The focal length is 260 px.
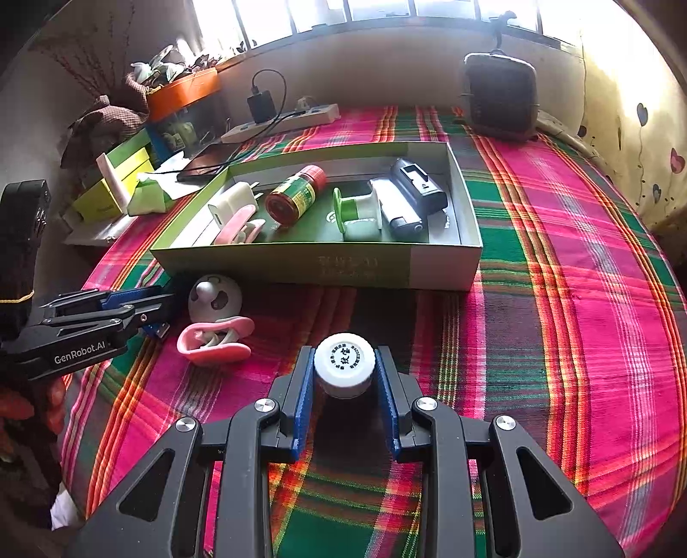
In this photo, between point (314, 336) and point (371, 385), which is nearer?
point (371, 385)

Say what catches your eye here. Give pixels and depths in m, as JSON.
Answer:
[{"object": "white-capped bottle", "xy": [344, 363], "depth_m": 0.109}, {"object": "plaid bedcover", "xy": [558, 266], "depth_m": 0.138}]

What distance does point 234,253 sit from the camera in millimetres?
156

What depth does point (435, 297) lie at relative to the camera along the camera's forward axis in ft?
0.475

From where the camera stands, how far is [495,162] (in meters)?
0.240

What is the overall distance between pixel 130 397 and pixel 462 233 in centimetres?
26.4

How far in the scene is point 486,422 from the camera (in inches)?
2.75

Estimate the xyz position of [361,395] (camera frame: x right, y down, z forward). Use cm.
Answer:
(0.9, 5.1, 11.8)

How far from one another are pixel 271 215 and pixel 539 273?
0.210 metres

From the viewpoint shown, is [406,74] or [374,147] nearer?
[374,147]

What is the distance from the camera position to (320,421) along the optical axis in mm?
112

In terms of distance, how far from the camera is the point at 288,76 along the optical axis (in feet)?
1.561

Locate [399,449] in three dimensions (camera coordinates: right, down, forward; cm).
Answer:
(1.7, 4.7, 6.6)

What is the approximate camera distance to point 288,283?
0.559ft

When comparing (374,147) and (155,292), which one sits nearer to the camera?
(155,292)

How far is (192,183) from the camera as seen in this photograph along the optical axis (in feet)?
1.078

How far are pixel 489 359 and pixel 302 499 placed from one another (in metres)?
0.111

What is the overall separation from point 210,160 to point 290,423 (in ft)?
1.448
